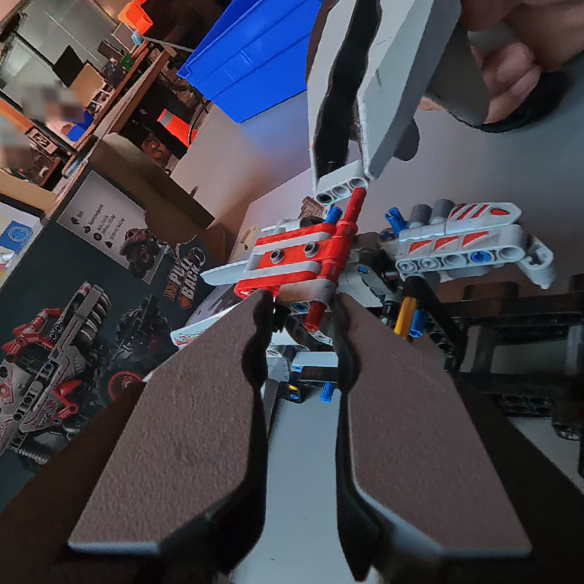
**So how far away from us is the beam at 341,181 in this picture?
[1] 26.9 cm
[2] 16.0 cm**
[2] 16.0 cm

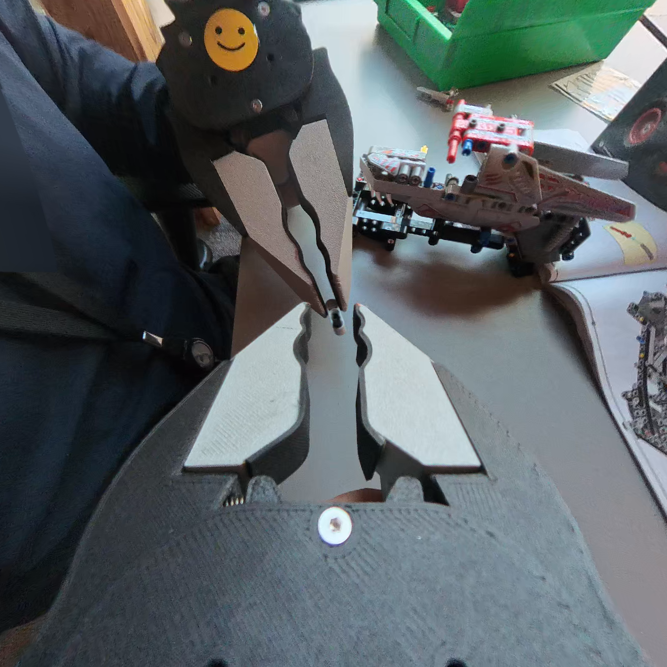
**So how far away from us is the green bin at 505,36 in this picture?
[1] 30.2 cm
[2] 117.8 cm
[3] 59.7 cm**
[1] 30.2 cm

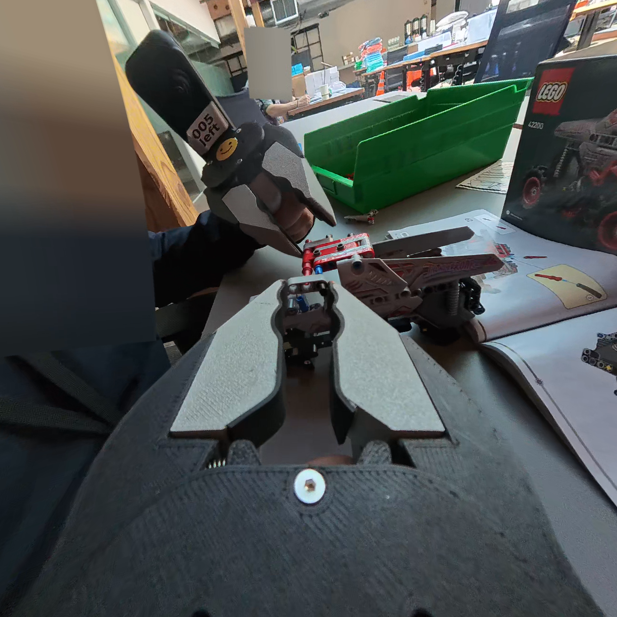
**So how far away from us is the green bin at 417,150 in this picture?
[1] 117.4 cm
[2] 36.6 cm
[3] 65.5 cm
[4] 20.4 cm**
[2] 36.6 cm

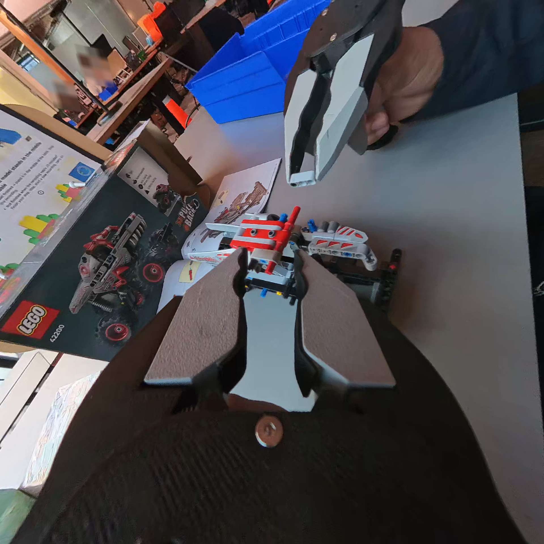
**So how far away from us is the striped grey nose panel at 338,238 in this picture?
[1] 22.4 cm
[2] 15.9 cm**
[2] 15.9 cm

